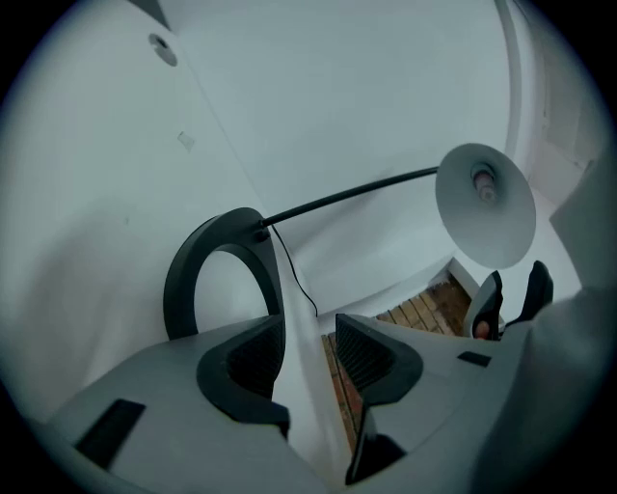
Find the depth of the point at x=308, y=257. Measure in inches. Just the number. 18.1
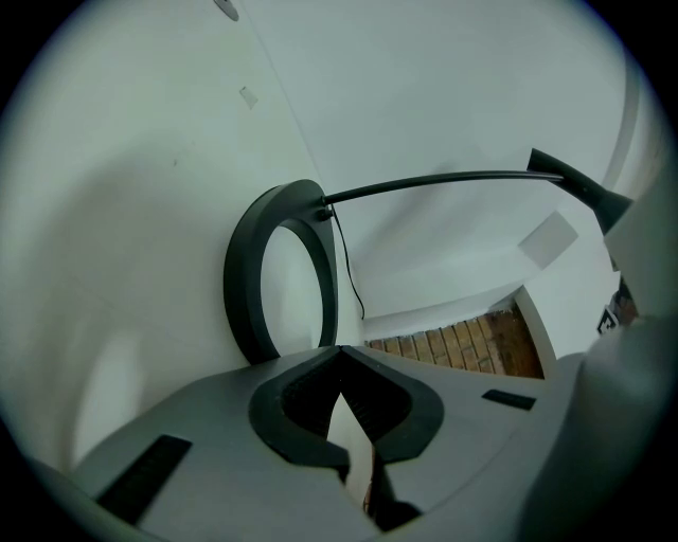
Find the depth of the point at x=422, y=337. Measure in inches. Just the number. 21.3
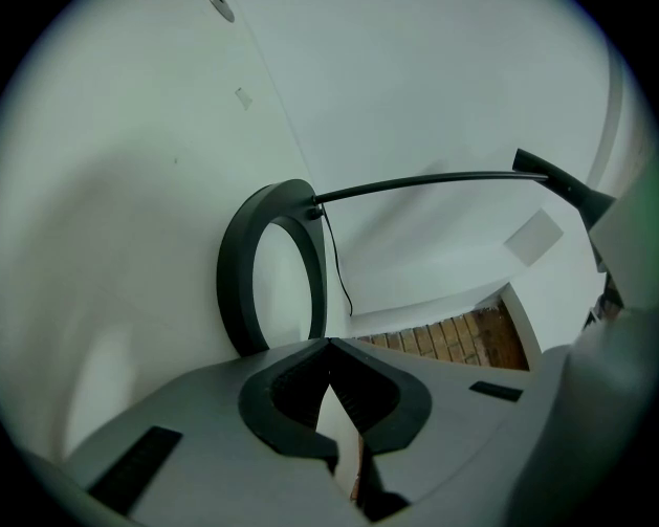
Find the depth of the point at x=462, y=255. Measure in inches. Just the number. 18.7
